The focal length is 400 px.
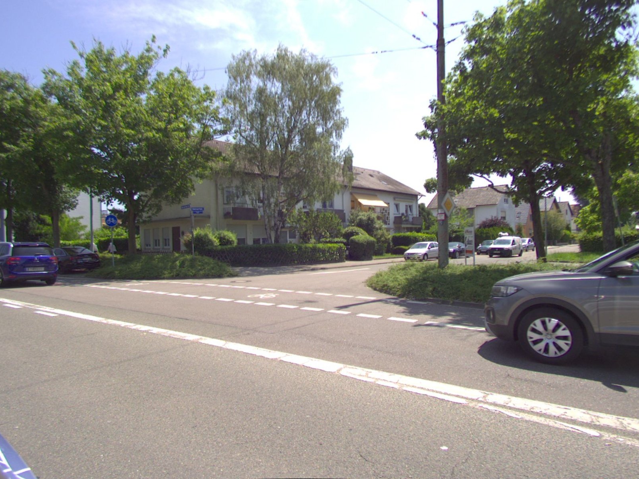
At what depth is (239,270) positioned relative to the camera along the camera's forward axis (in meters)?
22.4

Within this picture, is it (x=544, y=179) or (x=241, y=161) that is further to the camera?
(x=241, y=161)

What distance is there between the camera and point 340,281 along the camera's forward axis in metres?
16.0

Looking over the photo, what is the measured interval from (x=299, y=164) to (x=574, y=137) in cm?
1403

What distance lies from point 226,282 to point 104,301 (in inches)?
226

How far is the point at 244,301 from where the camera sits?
10306mm

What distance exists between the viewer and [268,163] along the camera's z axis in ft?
79.3

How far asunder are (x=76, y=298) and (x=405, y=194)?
4032 cm

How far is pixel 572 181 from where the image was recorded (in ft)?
56.4

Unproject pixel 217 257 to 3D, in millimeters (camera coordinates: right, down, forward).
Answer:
(-6068, 1030, 23589)

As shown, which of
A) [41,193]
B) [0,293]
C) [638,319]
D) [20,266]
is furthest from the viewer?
[41,193]

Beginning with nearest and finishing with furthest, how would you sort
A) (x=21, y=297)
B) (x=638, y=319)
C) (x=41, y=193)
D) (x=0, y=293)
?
(x=638, y=319)
(x=21, y=297)
(x=0, y=293)
(x=41, y=193)

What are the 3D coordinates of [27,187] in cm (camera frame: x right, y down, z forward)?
(-2135, -372, 2842)

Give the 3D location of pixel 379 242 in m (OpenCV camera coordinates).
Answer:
(5.29, 0.22, 35.35)

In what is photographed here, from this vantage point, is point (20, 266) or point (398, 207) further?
point (398, 207)

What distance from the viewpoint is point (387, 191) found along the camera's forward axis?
1751 inches

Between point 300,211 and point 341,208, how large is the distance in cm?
1104

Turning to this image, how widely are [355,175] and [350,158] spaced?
1.06 metres

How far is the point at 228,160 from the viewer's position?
22.5 metres

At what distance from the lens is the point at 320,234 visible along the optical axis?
2962cm

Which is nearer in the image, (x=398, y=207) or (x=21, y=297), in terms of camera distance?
(x=21, y=297)

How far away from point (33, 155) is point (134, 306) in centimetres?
2043

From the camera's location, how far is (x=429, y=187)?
64.1 ft
